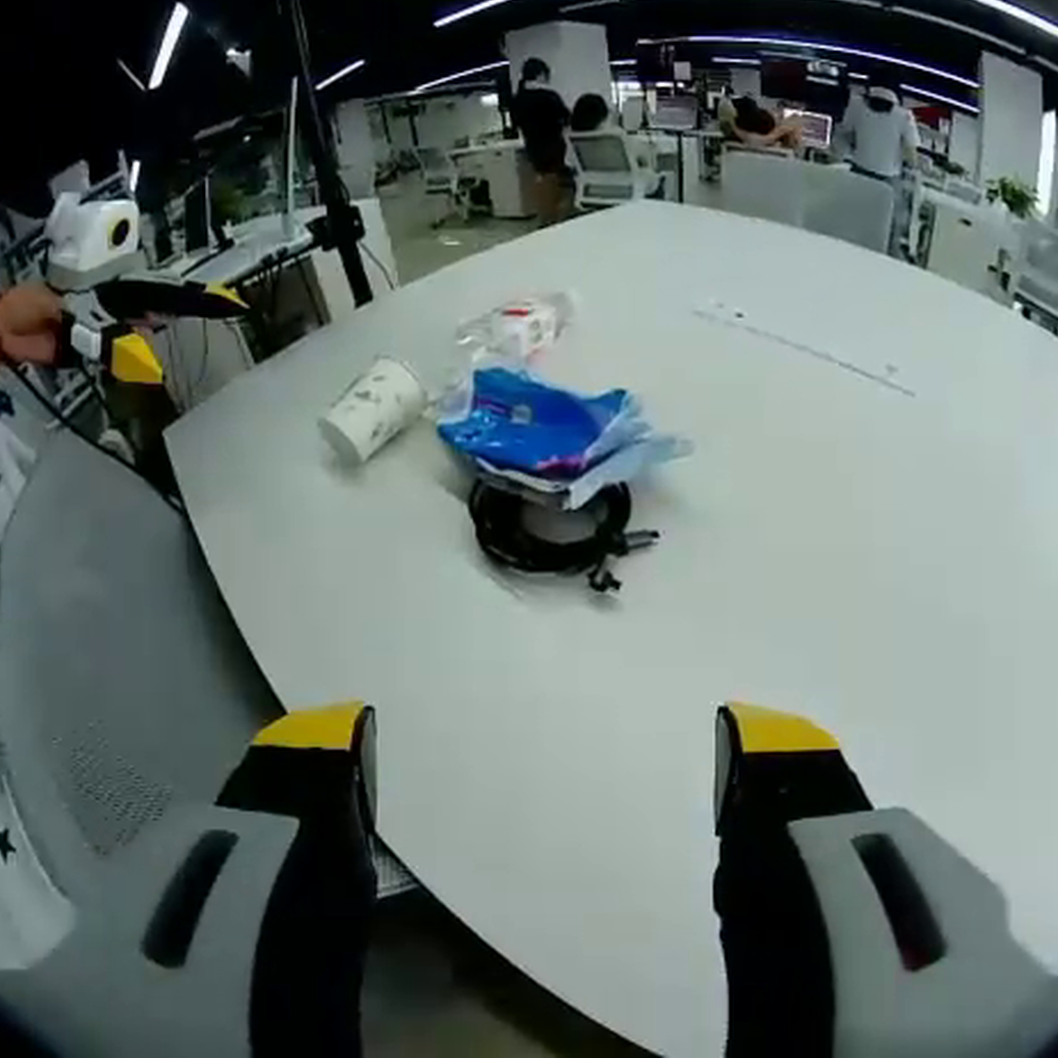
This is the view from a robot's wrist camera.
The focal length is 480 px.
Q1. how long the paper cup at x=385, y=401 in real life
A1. About 91 mm.

